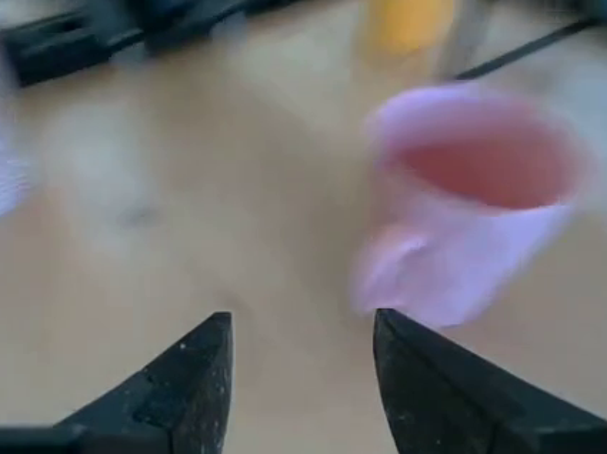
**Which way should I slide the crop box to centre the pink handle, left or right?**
right

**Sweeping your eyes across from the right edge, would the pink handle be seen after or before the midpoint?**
before

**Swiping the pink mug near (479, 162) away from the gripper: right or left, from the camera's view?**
right

